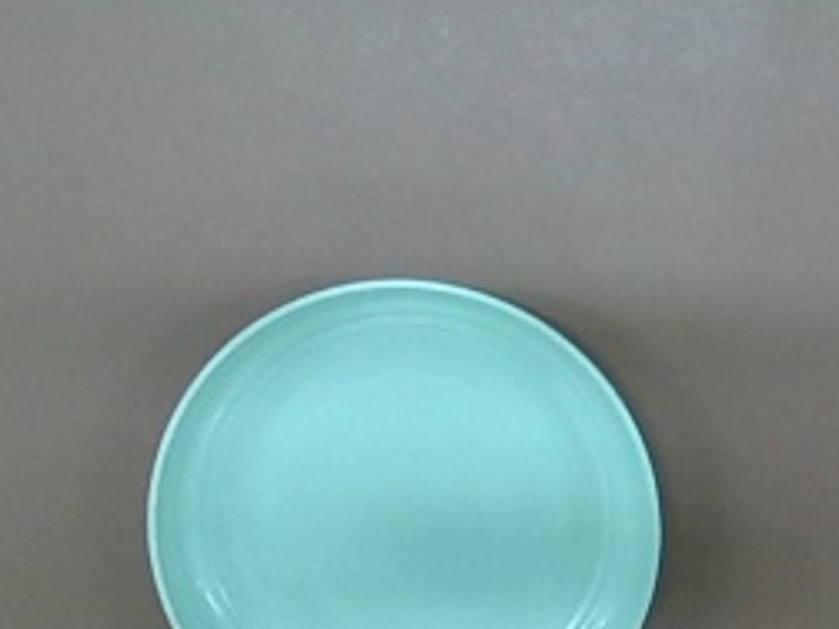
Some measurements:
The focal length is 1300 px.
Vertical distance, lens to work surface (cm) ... 51
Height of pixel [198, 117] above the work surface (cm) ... 0
